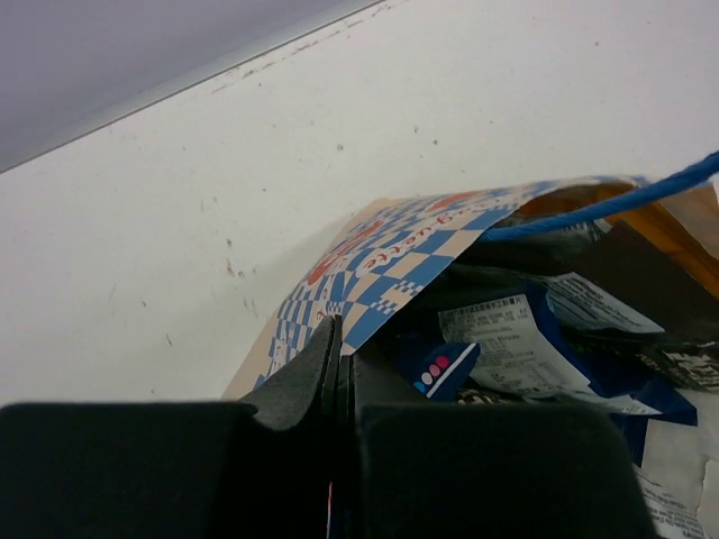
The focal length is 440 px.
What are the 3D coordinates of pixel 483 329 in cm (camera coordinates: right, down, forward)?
(5.9, 2.9, 22.2)

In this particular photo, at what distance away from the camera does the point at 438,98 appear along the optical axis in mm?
512

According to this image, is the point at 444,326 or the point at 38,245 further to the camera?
the point at 38,245

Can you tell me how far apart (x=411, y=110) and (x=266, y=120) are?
0.17 metres

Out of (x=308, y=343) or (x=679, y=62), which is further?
(x=679, y=62)

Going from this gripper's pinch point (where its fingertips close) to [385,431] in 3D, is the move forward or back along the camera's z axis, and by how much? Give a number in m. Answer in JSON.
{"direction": "back", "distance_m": 0.110}

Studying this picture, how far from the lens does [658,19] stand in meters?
0.54

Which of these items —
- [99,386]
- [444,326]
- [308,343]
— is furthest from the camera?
[99,386]

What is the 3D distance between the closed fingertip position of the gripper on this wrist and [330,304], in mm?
15

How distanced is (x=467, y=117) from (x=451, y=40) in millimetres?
109

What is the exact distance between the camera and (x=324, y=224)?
0.47 m

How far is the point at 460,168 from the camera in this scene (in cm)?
48.7

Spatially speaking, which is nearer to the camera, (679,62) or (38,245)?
(38,245)

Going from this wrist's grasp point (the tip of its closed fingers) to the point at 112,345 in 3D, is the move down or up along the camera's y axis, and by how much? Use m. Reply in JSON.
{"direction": "down", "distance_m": 0.049}

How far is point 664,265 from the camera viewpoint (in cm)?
18.0

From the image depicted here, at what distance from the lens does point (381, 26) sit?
1.771 feet

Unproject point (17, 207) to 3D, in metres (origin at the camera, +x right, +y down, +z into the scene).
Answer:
(-0.388, -0.073, 0.480)

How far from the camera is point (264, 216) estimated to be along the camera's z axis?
0.47m

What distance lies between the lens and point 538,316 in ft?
0.67

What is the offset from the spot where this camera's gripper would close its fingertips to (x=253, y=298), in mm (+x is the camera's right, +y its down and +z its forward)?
(-109, 1, 304)

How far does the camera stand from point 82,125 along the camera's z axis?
510mm

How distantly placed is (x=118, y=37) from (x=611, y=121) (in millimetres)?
556

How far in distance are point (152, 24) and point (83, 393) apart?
0.39 metres

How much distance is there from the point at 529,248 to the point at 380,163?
31.6 centimetres

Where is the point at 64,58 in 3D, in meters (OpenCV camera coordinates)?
(-0.317, -0.225, 0.454)

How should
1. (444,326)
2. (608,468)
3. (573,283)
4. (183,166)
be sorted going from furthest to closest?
1. (183,166)
2. (444,326)
3. (573,283)
4. (608,468)

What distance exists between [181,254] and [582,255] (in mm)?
401
